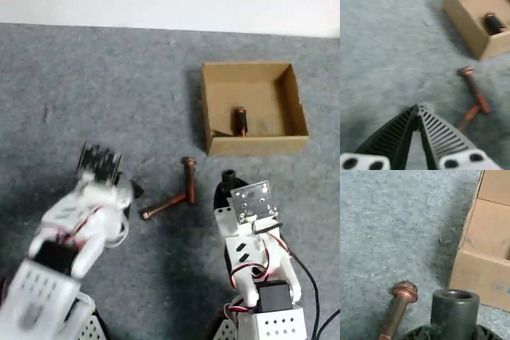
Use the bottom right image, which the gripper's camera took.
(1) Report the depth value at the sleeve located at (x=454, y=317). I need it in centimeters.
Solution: Looks like 11.1 cm.
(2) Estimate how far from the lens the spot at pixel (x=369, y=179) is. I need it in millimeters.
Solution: Depth: 332 mm.
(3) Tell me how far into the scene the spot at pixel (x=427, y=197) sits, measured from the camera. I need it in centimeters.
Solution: Its depth is about 32.4 cm.
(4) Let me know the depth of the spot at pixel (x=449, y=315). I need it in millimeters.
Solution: 111 mm, roughly.
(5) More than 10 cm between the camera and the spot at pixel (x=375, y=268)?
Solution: yes
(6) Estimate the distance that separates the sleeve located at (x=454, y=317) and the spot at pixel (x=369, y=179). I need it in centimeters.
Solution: About 25.4 cm apart.
